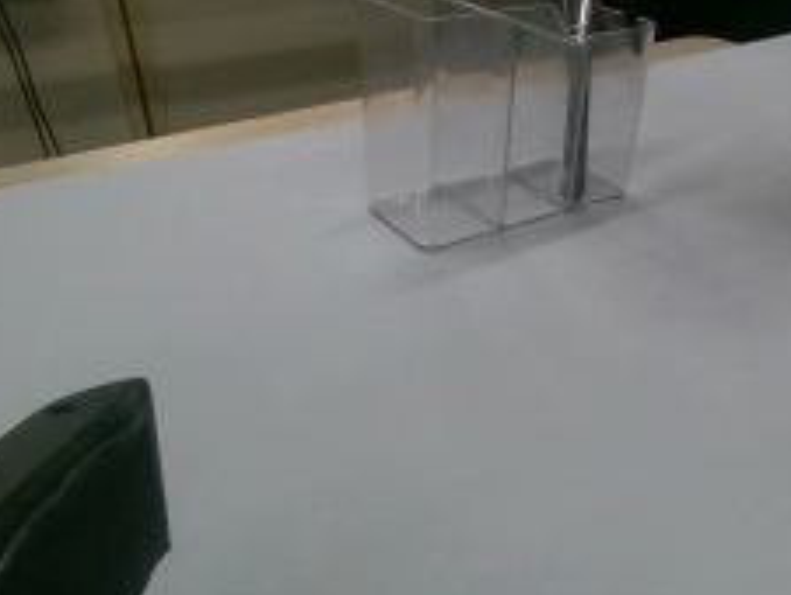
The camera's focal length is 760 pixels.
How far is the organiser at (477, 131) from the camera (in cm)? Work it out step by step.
Real size ≈ 13.0 cm
Edges: (366, 125), (642, 77)
Size in pixels = √((642 − 366)² + (125 − 77)²) = 280 px
Depth = focal length × real size ÷ size in pixels = 760 × 13.0 ÷ 280 = 35.3 cm
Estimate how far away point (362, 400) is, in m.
0.26
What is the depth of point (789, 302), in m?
0.31
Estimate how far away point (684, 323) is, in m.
0.30
